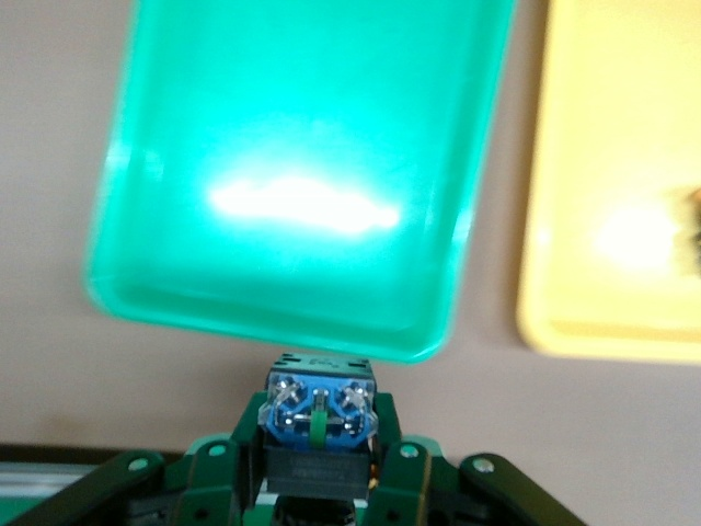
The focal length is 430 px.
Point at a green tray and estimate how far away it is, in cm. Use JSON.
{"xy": [142, 164], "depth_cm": 29.4}
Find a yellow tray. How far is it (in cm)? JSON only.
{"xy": [570, 218], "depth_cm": 35.0}
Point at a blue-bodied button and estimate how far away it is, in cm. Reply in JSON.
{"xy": [320, 421], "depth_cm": 13.2}
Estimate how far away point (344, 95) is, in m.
0.317
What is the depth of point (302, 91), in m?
0.312
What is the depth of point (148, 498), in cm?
10.4
